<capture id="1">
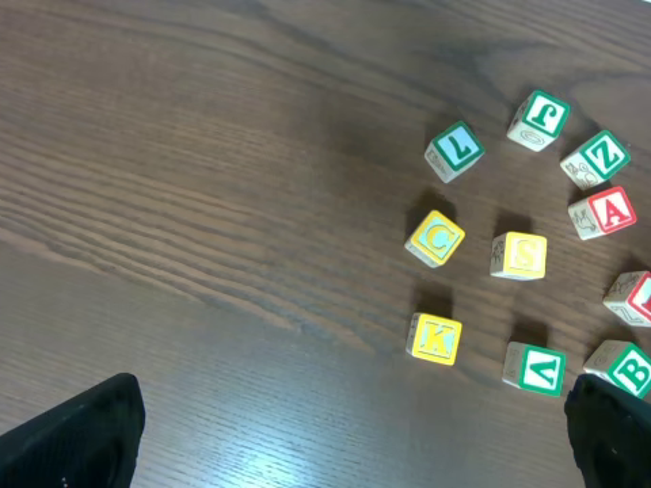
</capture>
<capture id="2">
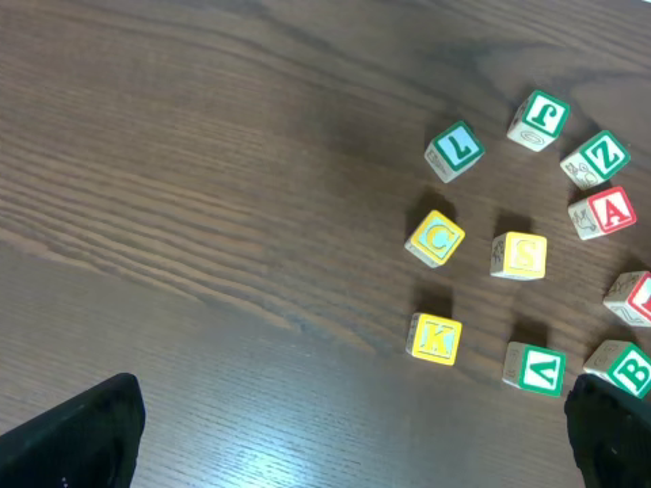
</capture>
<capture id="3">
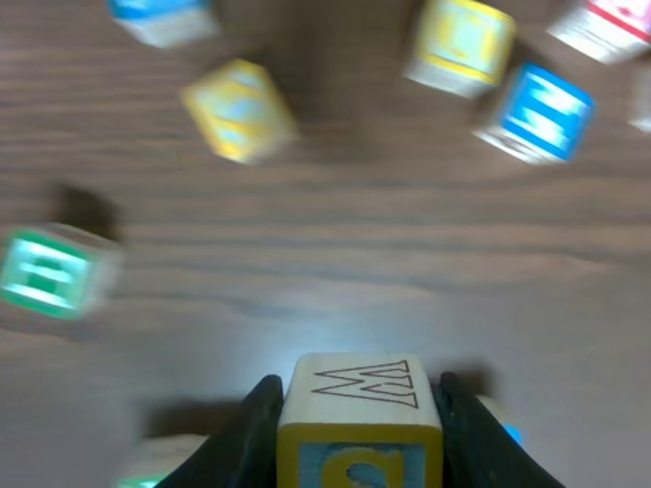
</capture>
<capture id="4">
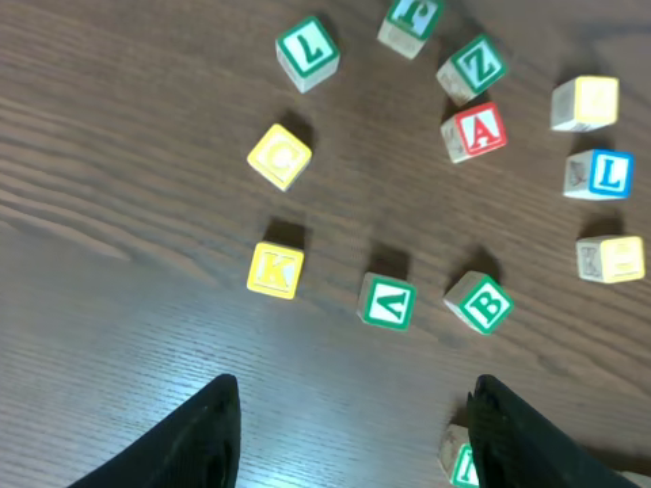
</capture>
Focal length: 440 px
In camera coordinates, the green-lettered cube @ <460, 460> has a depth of 29.0 centimeters.
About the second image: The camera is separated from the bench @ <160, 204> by 35.1 centimeters.
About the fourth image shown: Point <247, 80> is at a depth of 30.2 centimeters.
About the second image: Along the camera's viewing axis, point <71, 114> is 36.4 centimeters out.
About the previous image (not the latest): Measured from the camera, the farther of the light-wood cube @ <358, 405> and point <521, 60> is point <521, 60>.
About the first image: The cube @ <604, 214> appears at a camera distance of 30.8 centimeters.
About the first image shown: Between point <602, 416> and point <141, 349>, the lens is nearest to point <602, 416>.
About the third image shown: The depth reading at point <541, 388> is 23.2 centimeters.
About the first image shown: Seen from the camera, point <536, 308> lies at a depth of 33.0 centimeters.
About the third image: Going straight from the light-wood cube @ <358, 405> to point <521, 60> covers 19.9 centimeters.
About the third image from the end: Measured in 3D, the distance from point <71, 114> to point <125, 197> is 8.4 centimeters.
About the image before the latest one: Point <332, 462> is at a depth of 7.3 centimeters.
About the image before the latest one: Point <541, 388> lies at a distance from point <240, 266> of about 17.3 centimeters.
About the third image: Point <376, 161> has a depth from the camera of 21.3 centimeters.
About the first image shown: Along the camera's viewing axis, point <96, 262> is 34.6 centimeters out.
